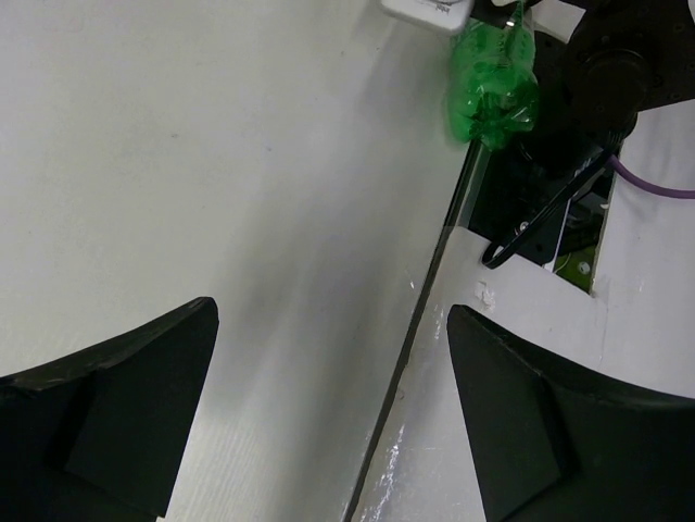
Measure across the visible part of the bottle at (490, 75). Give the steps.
Physical span ≈ 5.7 cm
Opposite edges: (450, 75), (533, 75)
Span in pixels = 533 - 450 = 83 px
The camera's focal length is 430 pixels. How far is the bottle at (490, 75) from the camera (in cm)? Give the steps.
Depth = focal length * physical span / span in pixels = 430 * 5.7 / 83 = 29.5 cm
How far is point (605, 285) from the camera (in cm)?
34.1
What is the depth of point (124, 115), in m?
0.275
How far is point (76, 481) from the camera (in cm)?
7.5
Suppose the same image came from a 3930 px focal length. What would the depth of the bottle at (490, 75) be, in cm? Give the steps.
Depth = focal length * physical span / span in pixels = 3930 * 5.7 / 83 = 269.9 cm
